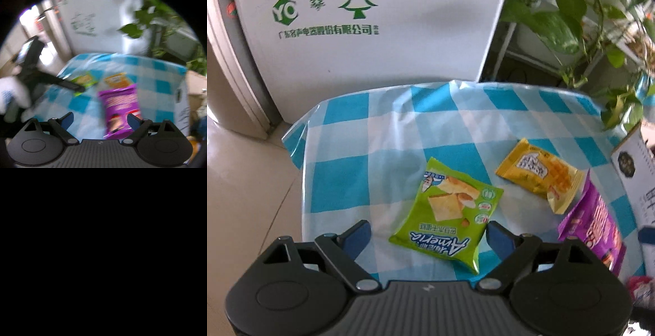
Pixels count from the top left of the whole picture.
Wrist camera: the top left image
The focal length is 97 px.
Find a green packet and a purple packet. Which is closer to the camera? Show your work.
Green packet: pixel (85, 80), depth ≈ 28.6 cm
Purple packet: pixel (120, 104), depth ≈ 19.6 cm
Compare the depths: 19.6 < 28.6
Closer: purple packet
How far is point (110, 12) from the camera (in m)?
0.257
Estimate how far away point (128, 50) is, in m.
0.370
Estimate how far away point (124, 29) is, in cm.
22.8
